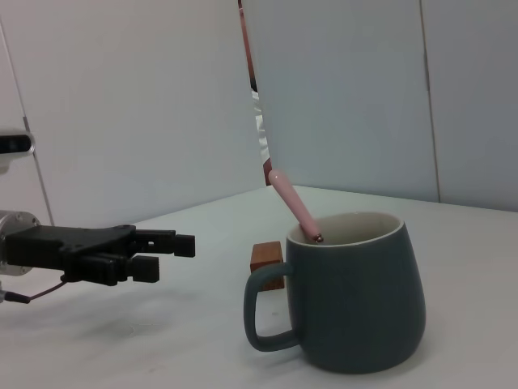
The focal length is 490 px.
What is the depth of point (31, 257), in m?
0.418
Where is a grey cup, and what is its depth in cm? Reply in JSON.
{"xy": [357, 297], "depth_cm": 30.2}
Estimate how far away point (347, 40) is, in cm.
74.7
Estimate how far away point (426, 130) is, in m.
0.673
